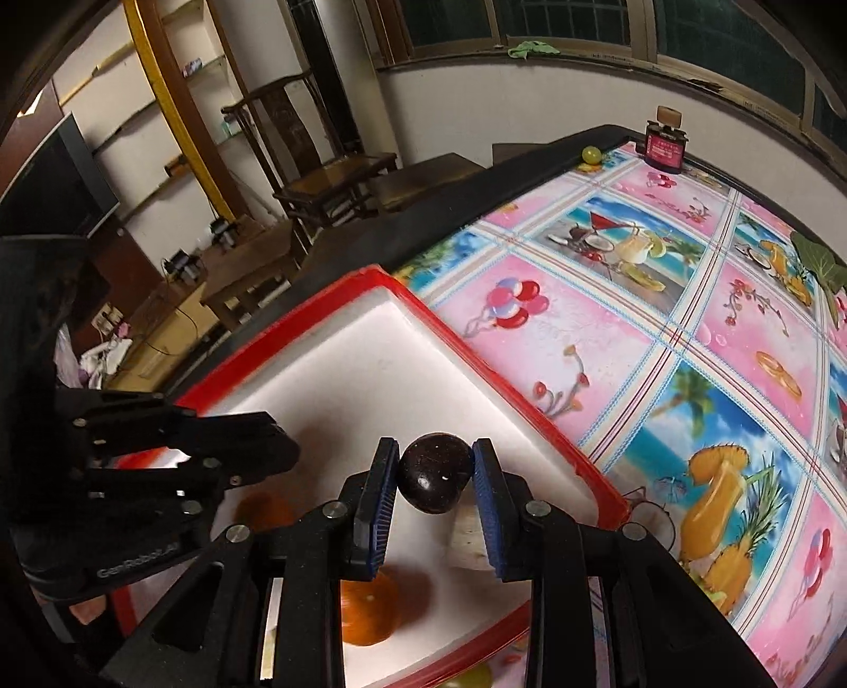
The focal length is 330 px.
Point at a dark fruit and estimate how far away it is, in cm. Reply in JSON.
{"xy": [436, 467], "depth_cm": 10.8}
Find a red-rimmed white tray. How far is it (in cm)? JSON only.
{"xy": [360, 366], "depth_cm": 19.5}
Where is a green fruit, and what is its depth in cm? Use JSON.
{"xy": [592, 154], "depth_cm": 29.7}
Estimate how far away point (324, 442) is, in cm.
17.0
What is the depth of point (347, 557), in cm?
6.8
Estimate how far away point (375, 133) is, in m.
1.45
